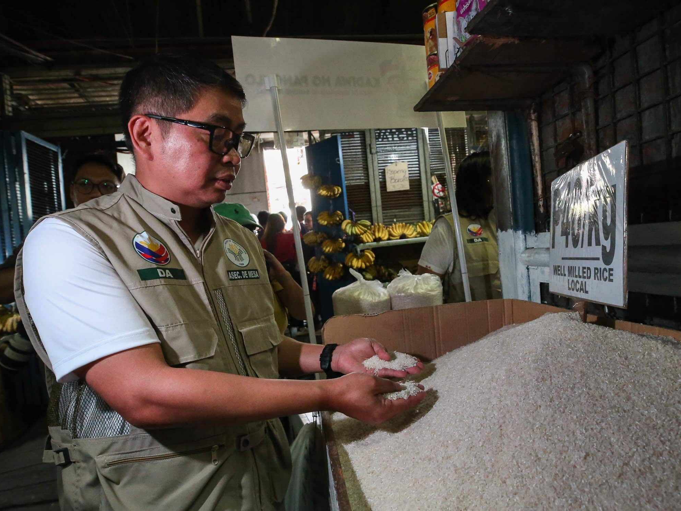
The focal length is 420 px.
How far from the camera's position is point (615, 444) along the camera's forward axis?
0.60m

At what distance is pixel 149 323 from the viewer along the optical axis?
0.77 m

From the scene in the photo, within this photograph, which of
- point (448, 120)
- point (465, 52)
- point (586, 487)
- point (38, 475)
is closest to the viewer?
point (586, 487)

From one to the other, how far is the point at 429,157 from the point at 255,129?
10.3 feet

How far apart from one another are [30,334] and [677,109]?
146 cm

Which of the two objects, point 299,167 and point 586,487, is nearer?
point 586,487

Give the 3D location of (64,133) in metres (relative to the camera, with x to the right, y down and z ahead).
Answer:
(-3.60, -1.60, 5.66)

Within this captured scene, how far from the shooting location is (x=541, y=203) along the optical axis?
154 centimetres

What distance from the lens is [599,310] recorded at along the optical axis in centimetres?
128

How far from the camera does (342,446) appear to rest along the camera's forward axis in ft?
3.01

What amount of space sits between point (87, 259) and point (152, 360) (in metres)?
0.22

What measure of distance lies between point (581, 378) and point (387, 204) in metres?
4.16

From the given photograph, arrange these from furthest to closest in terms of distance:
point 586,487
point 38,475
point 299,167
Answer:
point 299,167 > point 38,475 > point 586,487

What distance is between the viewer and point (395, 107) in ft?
6.50

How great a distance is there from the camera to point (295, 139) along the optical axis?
6.73 metres

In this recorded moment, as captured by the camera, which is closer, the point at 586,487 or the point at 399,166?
the point at 586,487

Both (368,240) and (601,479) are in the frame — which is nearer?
(601,479)

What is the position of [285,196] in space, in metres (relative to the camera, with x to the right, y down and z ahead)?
(-1.17, -1.26, 9.06)

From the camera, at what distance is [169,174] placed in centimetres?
95

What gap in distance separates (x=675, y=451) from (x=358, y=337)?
82cm

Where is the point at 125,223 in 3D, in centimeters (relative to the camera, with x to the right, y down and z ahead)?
(-44, -7, 89)

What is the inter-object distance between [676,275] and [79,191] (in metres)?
2.39

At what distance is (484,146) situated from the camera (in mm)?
2786
